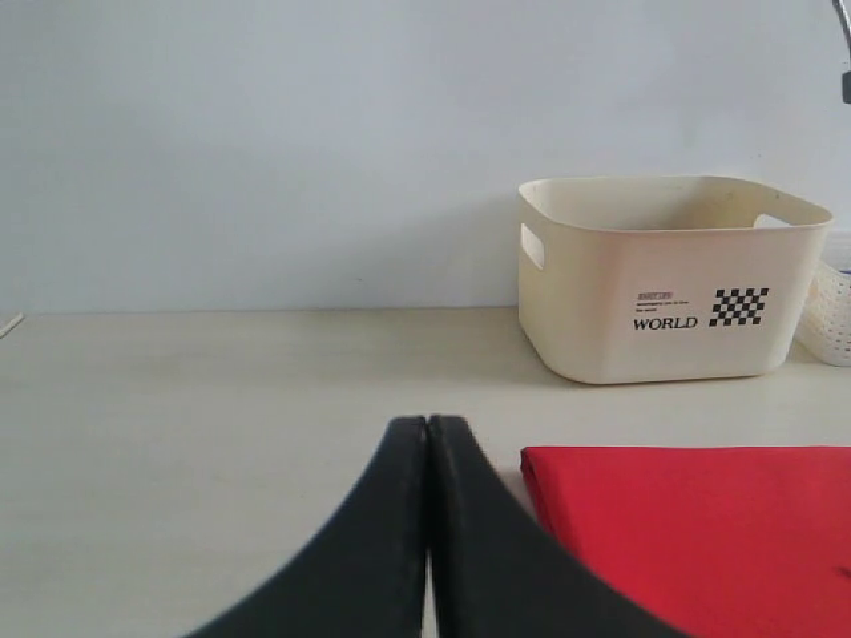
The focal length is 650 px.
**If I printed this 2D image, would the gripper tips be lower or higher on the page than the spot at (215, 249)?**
lower

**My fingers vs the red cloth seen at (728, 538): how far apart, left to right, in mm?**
178 mm right

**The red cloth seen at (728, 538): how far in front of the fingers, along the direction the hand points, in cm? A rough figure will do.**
roughly 21 cm

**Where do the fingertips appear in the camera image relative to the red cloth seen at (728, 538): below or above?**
above

